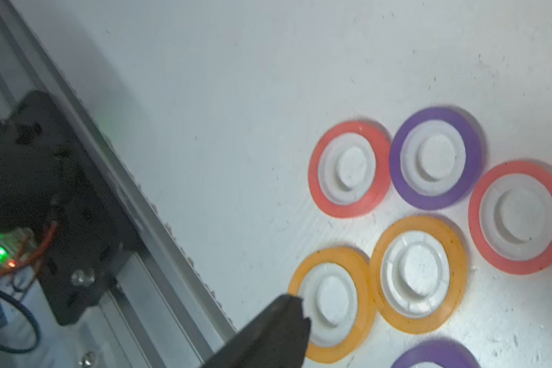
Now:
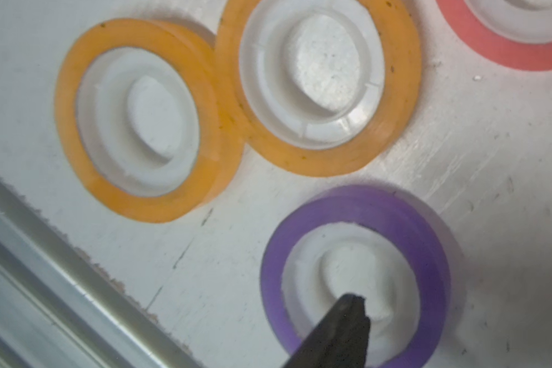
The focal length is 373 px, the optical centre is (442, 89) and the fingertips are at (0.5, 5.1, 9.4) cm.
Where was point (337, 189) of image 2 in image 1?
[423, 342]
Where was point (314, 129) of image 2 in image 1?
[413, 306]
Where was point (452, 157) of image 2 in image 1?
[483, 322]
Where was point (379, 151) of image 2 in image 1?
[446, 318]
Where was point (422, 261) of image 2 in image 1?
out of view
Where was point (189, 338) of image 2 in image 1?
out of view
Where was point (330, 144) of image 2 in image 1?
[421, 314]
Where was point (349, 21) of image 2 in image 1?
[432, 248]
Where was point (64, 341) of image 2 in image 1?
out of view
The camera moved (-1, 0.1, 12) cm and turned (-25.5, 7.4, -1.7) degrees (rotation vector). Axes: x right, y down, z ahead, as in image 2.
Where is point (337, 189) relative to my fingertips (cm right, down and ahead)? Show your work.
Same point in image 1: (423, 342)
Lens distortion: small, but non-square pixels can throw off triangulation
Estimated depth ≈ 10.2 cm
Right of the camera = (x - centre x) * depth / focal length = (337 - 442) * 10.2 / 373 = -2.9 cm
Down from the camera = (y - centre y) * depth / focal length = (189 - 89) * 10.2 / 373 = 2.7 cm
From the fingertips = (right, down, depth) - fingertips = (-2.9, 2.7, 10.2) - (0.5, 5.1, 9.4) = (-3.4, -2.4, 0.8) cm
Between the fingers? no
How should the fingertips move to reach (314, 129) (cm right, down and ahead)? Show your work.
Same point in image 1: (413, 306)
Lens distortion: small
Corrected for the turn = (413, 306) rotated by (25.5, -7.4, 1.7) degrees = (367, 120)
Shift in x = 367 - 314 = 53 px
Pixels from centre = 367 - 442 = -75 px
Depth = (focal length * move right - pixels from centre * move ahead) / shift = (373 * (-1) - (-75) * 12) / 53 = (-373 - (-900)) / 53 = 527 / 53 = 9.9 cm
Right of the camera = (x - centre x) * depth / focal length = (314 - 442) * 9.9 / 373 = -3.4 cm
Down from the camera = (y - centre y) * depth / focal length = (129 - 89) * 9.9 / 373 = 1.1 cm
From the fingertips = (right, down, depth) - fingertips = (-3.4, 1.1, 9.9) - (0.5, 5.1, 9.4) = (-3.9, -4.0, 0.5) cm
Between the fingers? no
